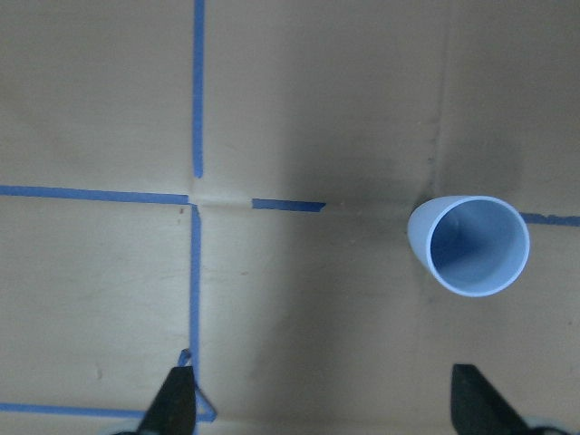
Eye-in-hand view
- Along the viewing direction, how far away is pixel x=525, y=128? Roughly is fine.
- ~0.41 metres.
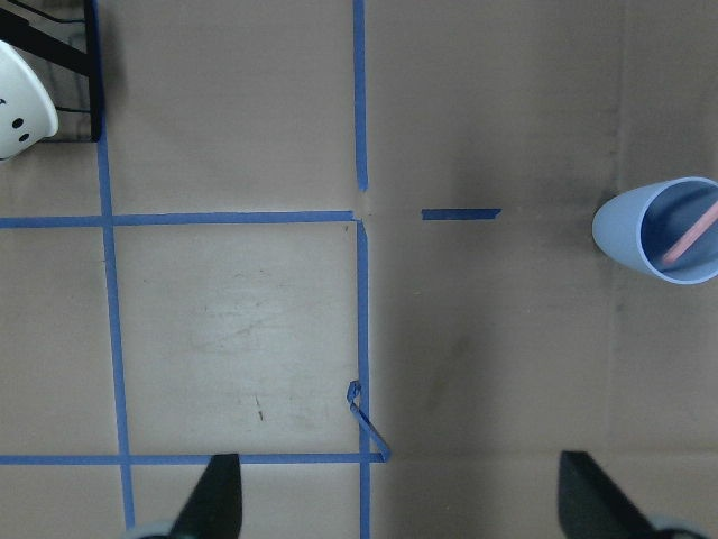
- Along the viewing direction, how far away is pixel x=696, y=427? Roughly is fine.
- ~0.51 metres.
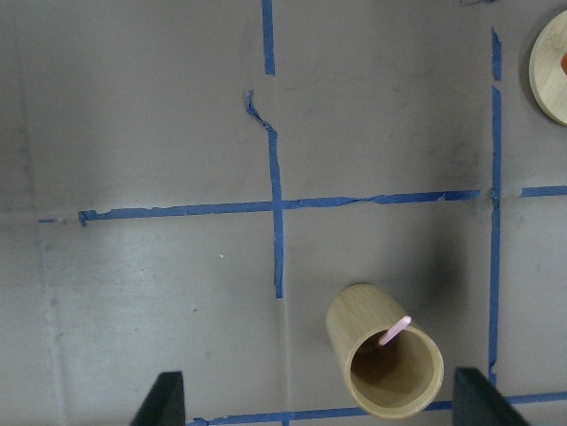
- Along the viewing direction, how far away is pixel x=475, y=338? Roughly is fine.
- ~0.49 metres.
